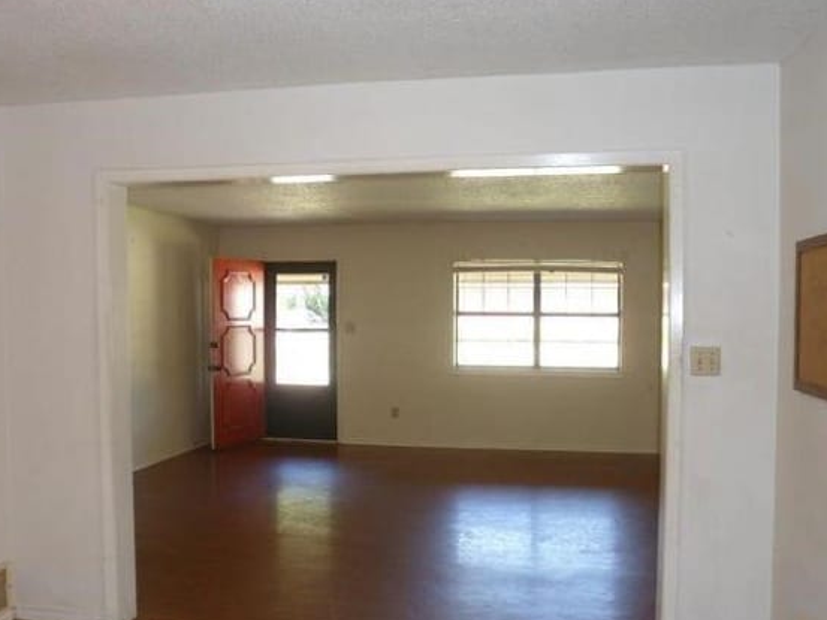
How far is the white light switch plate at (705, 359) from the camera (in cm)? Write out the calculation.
Edge pixels: (689, 361), (721, 361)
Physical span ≈ 11.9 cm
Span in the image = 721 − 689 = 32 px
Focal length ≈ 690 px
Distance from the camera = focal length × physical span ÷ span in the image = 690 × 11.9 ÷ 32 = 256.6 cm
